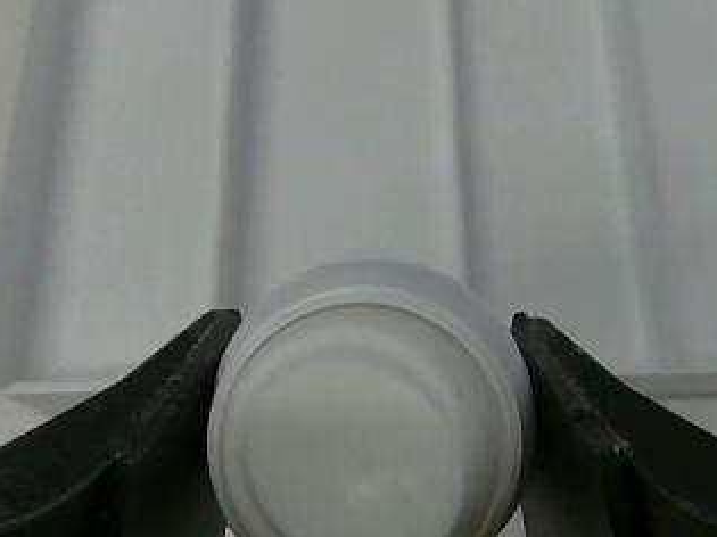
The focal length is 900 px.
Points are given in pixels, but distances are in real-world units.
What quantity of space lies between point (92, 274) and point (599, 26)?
0.27 metres

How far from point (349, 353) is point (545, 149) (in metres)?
0.33

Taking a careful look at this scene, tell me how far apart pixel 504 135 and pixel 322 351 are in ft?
1.09

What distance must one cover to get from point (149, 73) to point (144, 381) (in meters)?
0.36

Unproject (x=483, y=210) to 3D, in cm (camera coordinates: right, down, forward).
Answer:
(5.7, -2.7, 40.9)

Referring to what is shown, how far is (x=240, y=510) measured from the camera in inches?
4.21

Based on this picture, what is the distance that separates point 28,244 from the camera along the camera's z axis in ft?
1.32

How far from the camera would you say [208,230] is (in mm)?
412

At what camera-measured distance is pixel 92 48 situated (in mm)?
451

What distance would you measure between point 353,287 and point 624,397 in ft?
0.11

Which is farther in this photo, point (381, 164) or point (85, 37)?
point (85, 37)

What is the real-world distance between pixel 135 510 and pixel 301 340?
28mm

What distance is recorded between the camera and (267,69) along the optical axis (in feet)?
1.45

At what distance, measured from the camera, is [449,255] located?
0.40 meters

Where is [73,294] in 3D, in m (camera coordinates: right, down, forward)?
(-0.128, 0.011, 0.406)

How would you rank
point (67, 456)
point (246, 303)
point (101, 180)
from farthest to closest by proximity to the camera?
point (101, 180)
point (246, 303)
point (67, 456)

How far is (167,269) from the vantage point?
0.41 metres

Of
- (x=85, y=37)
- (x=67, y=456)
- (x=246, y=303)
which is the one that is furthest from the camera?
(x=85, y=37)

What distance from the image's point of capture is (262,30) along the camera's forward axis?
44.9cm

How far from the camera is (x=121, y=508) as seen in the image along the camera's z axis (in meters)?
0.08

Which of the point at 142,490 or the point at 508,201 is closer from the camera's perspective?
the point at 142,490

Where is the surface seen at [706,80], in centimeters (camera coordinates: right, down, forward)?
(16.9, -9.1, 42.6)

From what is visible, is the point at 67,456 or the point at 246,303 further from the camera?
the point at 246,303
